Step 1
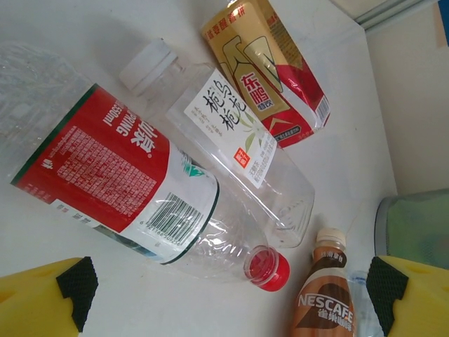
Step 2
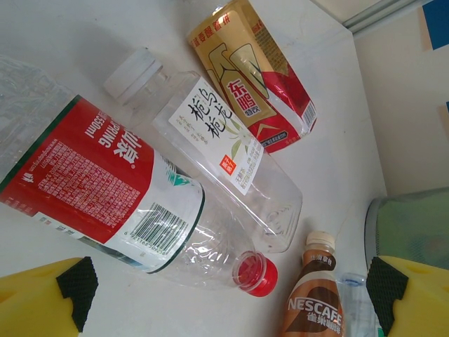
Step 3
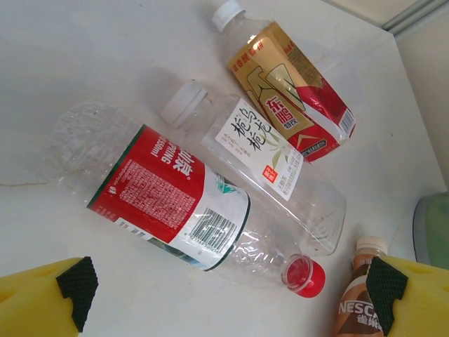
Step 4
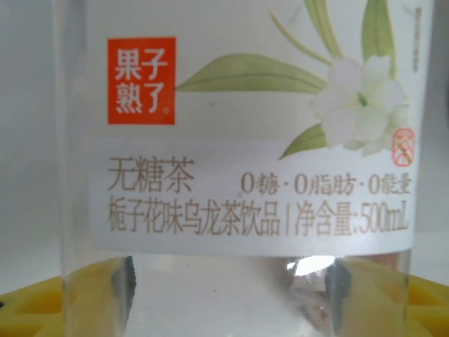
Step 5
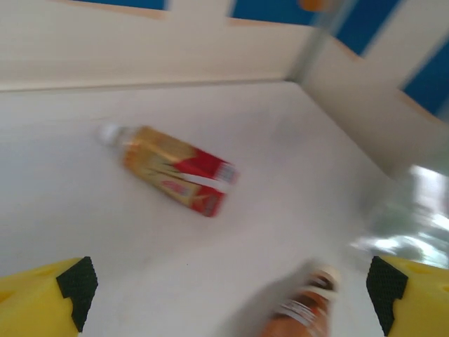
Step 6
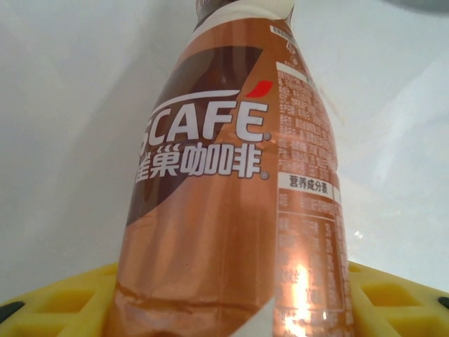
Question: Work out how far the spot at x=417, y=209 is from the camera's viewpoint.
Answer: 15.8 centimeters.

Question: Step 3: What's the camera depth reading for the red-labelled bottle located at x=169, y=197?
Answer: 16.6 centimeters.

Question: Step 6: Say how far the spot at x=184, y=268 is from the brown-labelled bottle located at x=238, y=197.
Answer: 1.7 centimeters.

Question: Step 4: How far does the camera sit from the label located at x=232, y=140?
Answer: 4.2 centimeters.

